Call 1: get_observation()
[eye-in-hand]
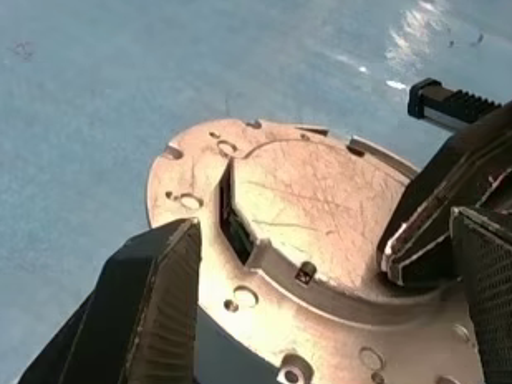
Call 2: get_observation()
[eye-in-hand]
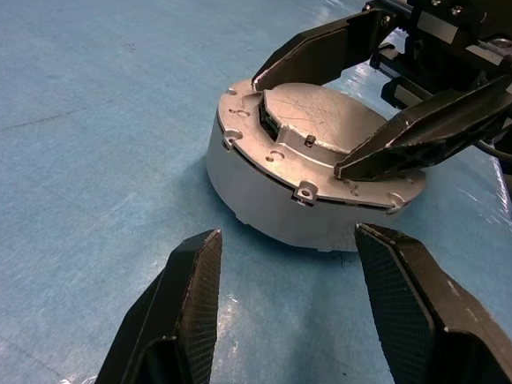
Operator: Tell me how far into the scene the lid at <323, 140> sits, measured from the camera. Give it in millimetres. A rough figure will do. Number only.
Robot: 127
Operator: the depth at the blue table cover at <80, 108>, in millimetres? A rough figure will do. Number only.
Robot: 168
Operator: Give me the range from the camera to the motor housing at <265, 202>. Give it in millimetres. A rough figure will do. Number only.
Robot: 126
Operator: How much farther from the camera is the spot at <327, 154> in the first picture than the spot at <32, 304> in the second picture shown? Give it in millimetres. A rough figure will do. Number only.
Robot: 71
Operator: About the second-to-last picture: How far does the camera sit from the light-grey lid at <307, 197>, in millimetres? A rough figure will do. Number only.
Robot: 156
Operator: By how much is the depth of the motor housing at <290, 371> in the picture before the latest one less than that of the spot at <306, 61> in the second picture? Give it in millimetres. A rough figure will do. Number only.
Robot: 24
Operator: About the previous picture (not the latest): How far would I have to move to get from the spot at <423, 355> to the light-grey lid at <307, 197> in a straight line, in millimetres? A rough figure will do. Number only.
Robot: 43
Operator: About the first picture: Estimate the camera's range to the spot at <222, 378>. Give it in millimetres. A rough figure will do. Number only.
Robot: 141
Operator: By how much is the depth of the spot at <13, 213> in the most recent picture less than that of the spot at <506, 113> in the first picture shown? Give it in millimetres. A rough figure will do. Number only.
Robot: 45
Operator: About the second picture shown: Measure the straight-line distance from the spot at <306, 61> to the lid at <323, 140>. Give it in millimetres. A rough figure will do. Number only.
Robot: 47
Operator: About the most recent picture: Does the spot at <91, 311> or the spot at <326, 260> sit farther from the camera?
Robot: spot at <326, 260>
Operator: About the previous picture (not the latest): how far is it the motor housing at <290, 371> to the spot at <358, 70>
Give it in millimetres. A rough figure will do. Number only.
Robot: 220
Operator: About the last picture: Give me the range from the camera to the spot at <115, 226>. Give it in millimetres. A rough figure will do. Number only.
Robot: 130
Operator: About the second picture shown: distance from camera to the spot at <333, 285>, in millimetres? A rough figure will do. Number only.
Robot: 145
